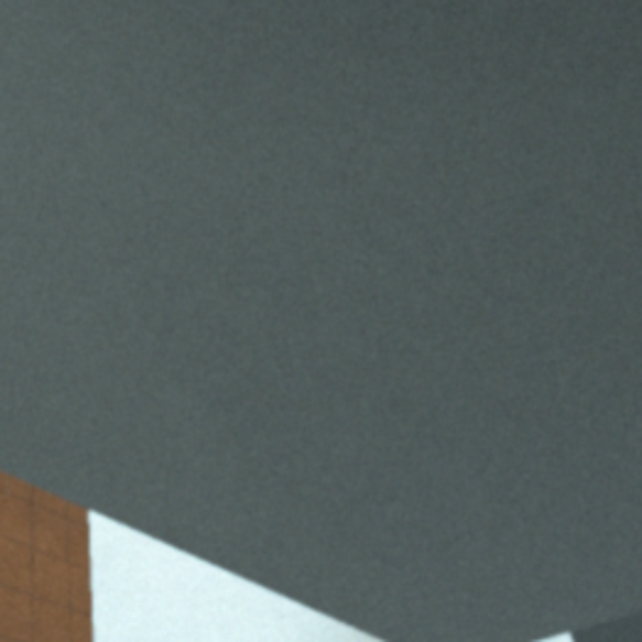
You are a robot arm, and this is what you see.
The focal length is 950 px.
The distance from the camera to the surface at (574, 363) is 9.6 inches.
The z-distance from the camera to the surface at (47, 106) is 6.2 inches.
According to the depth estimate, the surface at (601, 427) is 10.7 inches from the camera.
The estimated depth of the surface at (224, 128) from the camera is 6.6 inches.
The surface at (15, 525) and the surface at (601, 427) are 15.9 inches apart.
